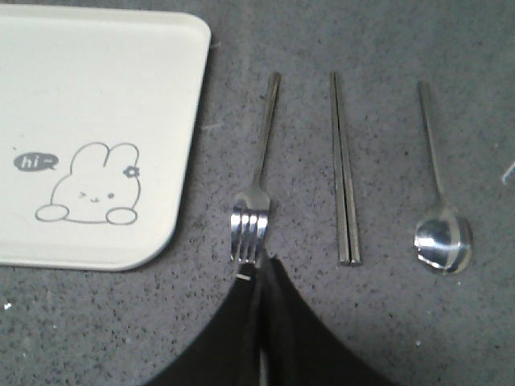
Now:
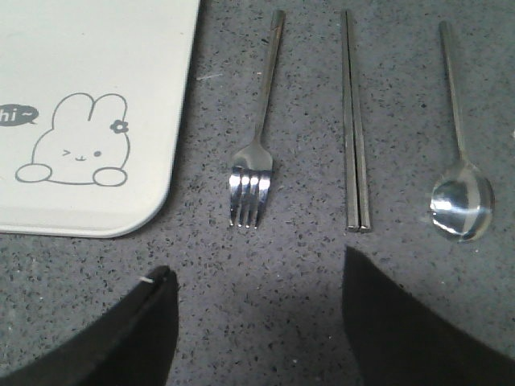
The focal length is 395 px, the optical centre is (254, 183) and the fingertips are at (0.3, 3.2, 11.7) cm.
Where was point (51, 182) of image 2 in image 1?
[68, 221]
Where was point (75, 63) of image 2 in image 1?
[93, 116]
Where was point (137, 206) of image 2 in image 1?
[145, 242]
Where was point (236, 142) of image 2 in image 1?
[236, 185]
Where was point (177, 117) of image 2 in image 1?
[184, 164]
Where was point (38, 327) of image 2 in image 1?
[50, 354]
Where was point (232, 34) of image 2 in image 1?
[233, 92]
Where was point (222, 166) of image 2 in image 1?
[224, 206]
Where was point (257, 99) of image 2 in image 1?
[255, 148]
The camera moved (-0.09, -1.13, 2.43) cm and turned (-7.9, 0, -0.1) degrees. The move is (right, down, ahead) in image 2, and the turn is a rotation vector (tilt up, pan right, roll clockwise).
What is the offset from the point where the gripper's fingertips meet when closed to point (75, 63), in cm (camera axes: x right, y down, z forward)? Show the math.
Same point in image 1: (93, 116)
Lens distortion: small, but the parallax is too slight for a reliable depth
Depth ≈ 28.8 cm
Right of the camera = (x - centre x) * depth / focal length = (75 - 254) * 28.8 / 395 = -13.1 cm
Down from the camera = (y - centre y) * depth / focal length = (63 - 183) * 28.8 / 395 = -8.7 cm
From the fingertips = (right, down, depth) - fingertips = (-13.1, -8.7, 28.8) - (0.3, 3.2, 11.7) = (-13.4, -11.9, 17.1) cm
Between the fingers? no
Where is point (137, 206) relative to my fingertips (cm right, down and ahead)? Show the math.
Same point in image 1: (145, 242)
Lens distortion: small
Without the rotation = (145, 242) rotated by (7.9, 0, 0.1) degrees = (146, 187)
Parallax in y = 187 - 206 = -19 px
Pixels from centre = 187 - 183 = 4 px
Depth = (focal length * move down - pixels from centre * move ahead) / parallax = (395 * (-1.13) - 4 * 2.43) / (-19) = (-446.35 - 9.72) / (-19) = -456.07 / (-19) = 24.0 cm
Right of the camera = (x - centre x) * depth / focal length = (137 - 254) * 24.0 / 395 = -7.1 cm
Down from the camera = (y - centre y) * depth / focal length = (206 - 183) * 24.0 / 395 = 1.4 cm
From the fingertips = (right, down, depth) - fingertips = (-7.1, 1.4, 24.0) - (0.3, 3.2, 11.7) = (-7.4, -1.8, 12.3) cm
Between the fingers? no
